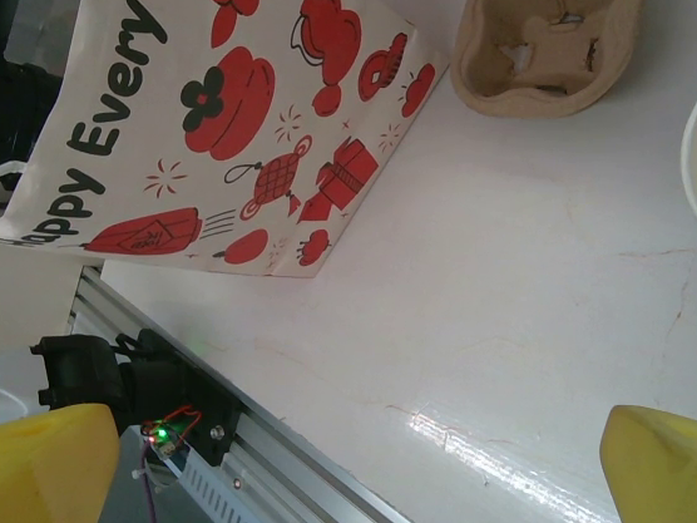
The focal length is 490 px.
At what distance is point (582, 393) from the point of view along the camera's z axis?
28.6 centimetres

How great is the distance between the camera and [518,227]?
0.323 metres

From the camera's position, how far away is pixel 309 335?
43.0cm

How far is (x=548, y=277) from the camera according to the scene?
0.307m

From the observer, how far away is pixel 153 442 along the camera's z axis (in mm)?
525

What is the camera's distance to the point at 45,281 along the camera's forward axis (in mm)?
705

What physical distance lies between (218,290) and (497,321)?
306mm

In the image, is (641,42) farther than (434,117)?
No

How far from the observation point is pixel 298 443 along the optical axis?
1.383 ft

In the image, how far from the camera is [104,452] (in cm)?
9.3

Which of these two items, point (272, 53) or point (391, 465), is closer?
point (272, 53)

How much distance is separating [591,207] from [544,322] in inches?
2.98

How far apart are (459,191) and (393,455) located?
199 mm

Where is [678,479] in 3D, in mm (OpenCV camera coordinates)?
(50, 33, 74)

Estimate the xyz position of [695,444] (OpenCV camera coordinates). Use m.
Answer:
(0.053, 0.028, 0.074)

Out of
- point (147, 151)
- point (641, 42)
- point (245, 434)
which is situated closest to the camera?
point (147, 151)

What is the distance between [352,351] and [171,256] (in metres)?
0.164

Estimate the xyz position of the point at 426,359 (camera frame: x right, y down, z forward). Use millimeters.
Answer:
(56, 70, 354)

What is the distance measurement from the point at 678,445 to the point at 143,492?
603 mm

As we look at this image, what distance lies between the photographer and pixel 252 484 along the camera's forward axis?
451 millimetres

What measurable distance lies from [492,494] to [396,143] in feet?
0.847

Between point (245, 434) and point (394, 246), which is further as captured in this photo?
point (245, 434)

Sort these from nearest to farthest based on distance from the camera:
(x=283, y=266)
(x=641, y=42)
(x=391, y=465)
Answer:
(x=641, y=42) < (x=391, y=465) < (x=283, y=266)
